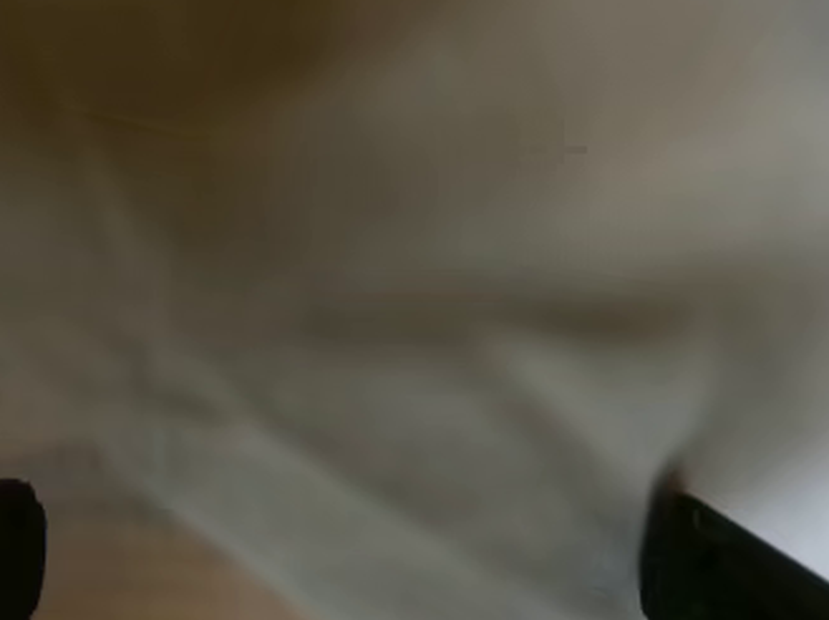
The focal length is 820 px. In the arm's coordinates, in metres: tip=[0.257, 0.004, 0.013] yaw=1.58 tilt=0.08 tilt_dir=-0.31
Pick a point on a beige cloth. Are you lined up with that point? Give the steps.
Beige cloth: pixel (500, 139)
Where the gripper would land: (346, 388)
Gap right in the picture: about 0.017 m
Gap up in the picture: about 0.040 m
Picture right, in the arm's axes = (cos(yaw), sin(yaw)) = (cos(1.58), sin(1.58)) = (-0.009, 1.000)
Picture up, in the arm's axes = (-sin(yaw), cos(yaw)) = (-1.000, -0.009)
Move = gap right * picture right + gap up * picture up = 0.017 * (-0.009, 1.000) + 0.040 * (-1.000, -0.009) = (-0.040, 0.017) m
New position = tip + move = (0.257, 0.004) + (-0.040, 0.017) = (0.217, 0.021) m
Length of the move = sqrt((-0.040)^2 + 0.017^2) = 0.043 m
Lined up (within 0.02 m)? 0.043 >= 0.02, so no
